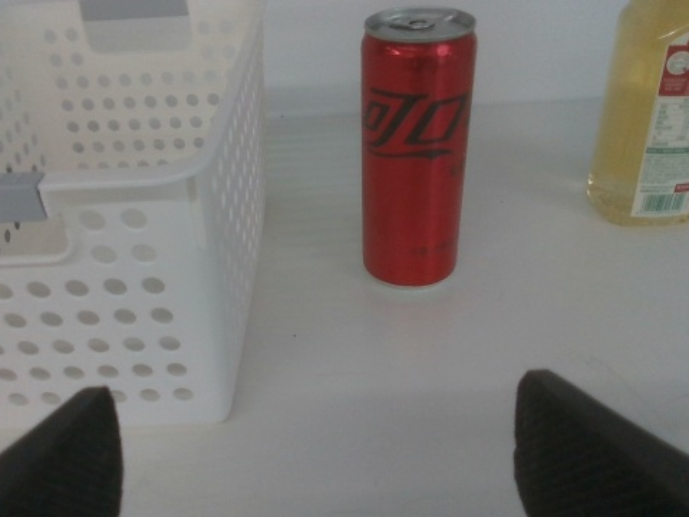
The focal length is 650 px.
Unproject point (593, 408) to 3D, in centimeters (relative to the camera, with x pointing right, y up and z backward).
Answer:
(3.8, -2.3, -10.1)

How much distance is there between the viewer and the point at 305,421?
0.981 feet

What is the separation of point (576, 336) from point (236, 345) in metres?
0.17

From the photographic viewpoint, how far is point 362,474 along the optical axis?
0.27 m

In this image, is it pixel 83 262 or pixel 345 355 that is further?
pixel 345 355

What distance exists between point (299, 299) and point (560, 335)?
142 mm

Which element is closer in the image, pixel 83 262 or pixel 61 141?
pixel 83 262

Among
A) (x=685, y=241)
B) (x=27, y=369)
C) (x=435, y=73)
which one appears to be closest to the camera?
(x=27, y=369)

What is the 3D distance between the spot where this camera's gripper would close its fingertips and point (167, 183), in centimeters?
11.6

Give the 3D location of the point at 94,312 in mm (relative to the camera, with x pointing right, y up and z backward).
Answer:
(-95, -21, -243)

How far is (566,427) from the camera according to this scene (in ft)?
0.33

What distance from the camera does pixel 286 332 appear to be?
35.3 centimetres

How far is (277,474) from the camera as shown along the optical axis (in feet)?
0.90

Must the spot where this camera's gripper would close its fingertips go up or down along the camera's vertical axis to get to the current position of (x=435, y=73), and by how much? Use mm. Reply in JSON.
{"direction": "up", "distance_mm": 115}

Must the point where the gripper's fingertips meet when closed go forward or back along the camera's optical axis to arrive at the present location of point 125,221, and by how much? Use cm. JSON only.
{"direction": "forward", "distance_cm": 9.7}

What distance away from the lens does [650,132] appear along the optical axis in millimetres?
396

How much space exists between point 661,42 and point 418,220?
0.16 m

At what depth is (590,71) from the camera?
0.61m

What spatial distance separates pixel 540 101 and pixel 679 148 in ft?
0.79

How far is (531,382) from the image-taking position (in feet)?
0.37

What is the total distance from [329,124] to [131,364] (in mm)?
385

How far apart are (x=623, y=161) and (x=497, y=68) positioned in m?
0.22

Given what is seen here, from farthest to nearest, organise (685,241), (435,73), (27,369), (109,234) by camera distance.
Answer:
(685,241), (435,73), (27,369), (109,234)

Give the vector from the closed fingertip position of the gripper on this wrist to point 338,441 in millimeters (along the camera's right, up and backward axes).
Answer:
(1, -50, -169)

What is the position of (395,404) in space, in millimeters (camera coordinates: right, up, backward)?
(24, -68, -307)

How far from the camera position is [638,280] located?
380 millimetres
